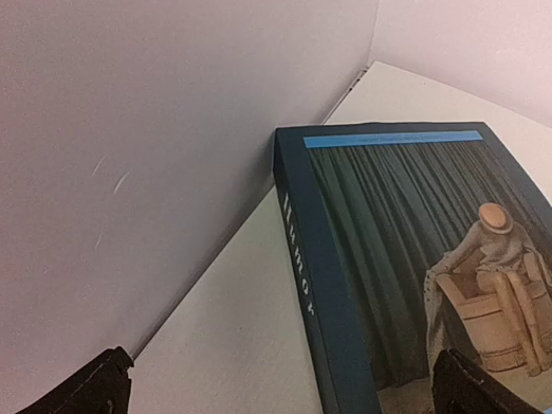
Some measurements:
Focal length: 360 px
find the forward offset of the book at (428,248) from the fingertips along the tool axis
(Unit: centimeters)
8 centimeters

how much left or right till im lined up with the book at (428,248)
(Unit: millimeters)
right by 75 millimeters

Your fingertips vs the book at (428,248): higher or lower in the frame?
lower

